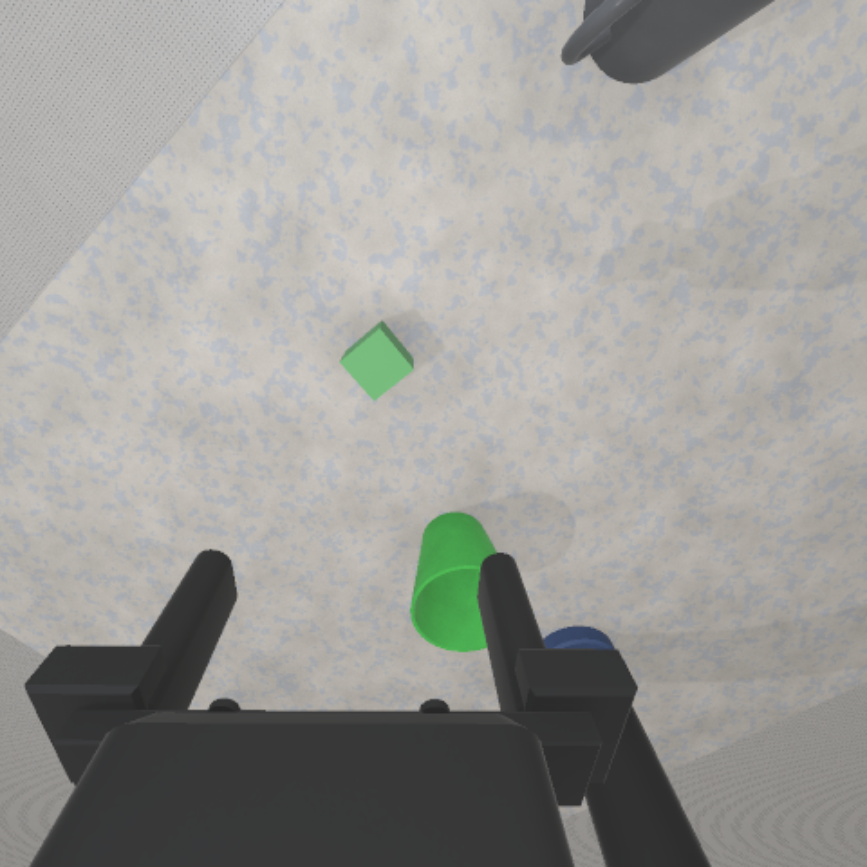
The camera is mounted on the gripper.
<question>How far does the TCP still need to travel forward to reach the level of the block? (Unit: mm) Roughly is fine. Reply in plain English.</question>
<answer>The axial distance from the jaws to the block is 223 mm.</answer>
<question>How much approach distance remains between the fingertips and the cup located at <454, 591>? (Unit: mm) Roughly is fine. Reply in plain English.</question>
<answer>In the pointing direction, the distance still to close between the jaws and the cup located at <454, 591> is 218 mm.</answer>
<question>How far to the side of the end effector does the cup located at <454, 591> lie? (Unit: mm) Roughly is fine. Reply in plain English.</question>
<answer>The TCP must translate sideways to align with the cup located at <454, 591>, by 61 mm to the right.</answer>
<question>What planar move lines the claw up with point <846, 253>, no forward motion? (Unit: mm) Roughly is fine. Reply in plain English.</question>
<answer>Lining up the fingers on point <846, 253> means moving them 349 mm to the right and 72 mm up.</answer>
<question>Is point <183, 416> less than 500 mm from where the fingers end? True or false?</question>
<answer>true</answer>
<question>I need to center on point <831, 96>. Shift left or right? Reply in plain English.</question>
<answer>To grasp point <831, 96>, the jaws have to slide right.</answer>
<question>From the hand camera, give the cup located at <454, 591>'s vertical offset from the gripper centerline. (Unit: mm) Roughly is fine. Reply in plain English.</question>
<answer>In the eye-in-hand camera, the up/down gap between the gripper's aim and the cup located at <454, 591> is 217 mm down.</answer>
